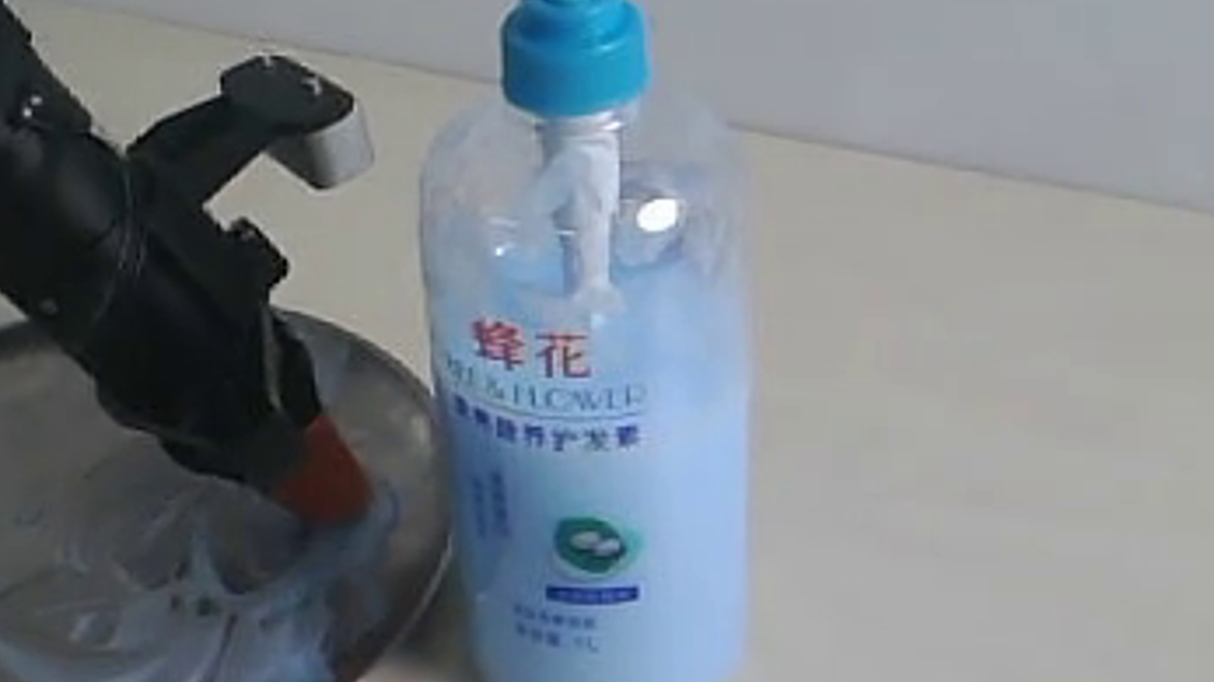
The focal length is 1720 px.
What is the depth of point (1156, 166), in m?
0.693
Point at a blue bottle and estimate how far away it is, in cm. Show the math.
Location: (575, 197)
Edge pixels: (426, 279), (743, 245)
Apparent span = √((743 − 426)² + (279 − 245)²) = 319 px
Real span ≈ 8.2 cm
Depth = focal length × real span / apparent span = 1720 × 8.2 / 319 = 44.2 cm
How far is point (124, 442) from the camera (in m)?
0.645
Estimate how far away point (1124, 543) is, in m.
0.552
